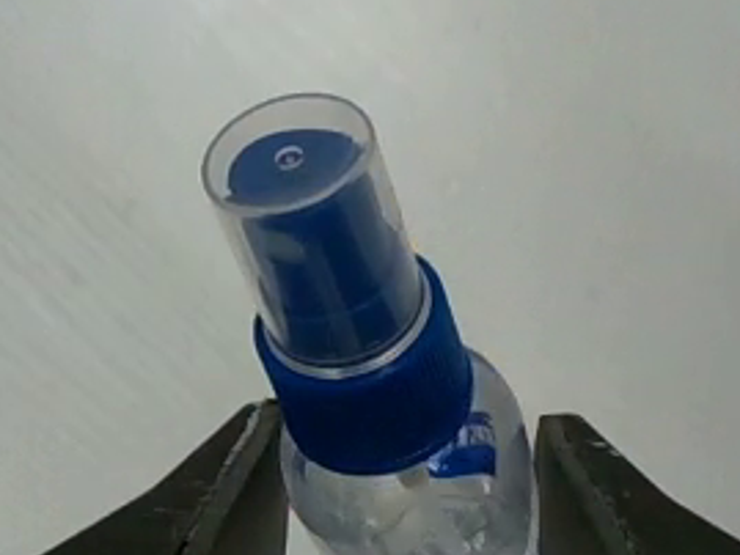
Which one is closer up, pixel (422, 446) or pixel (353, 37)?
Pixel (422, 446).
Range to pixel (733, 369)?
32.2 centimetres.
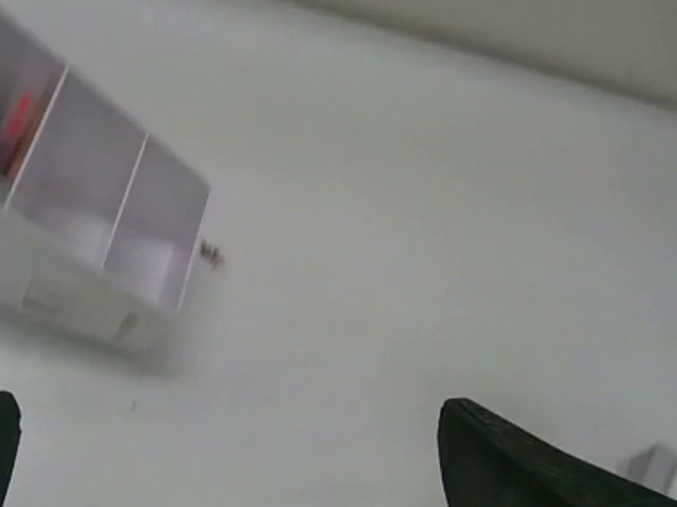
Which one is closer up, pixel (603, 477) or pixel (417, 153)?
Pixel (603, 477).
Range to pixel (318, 401)?
46.8 centimetres.
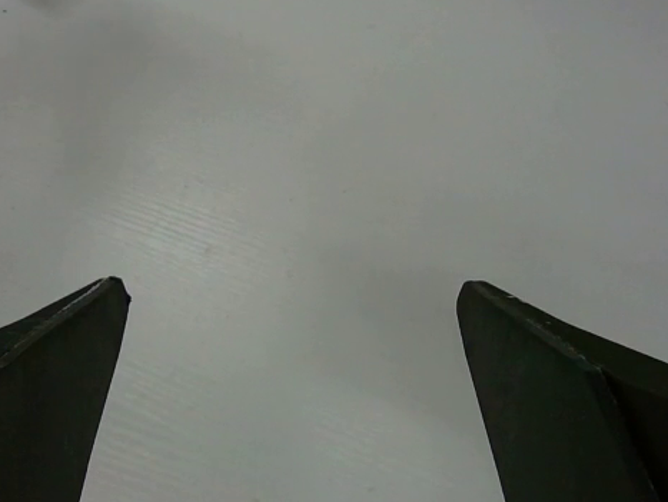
Which one is closer up, pixel (371, 103) or pixel (628, 442)?
Pixel (628, 442).
Range to pixel (53, 25)?
38.5 centimetres.
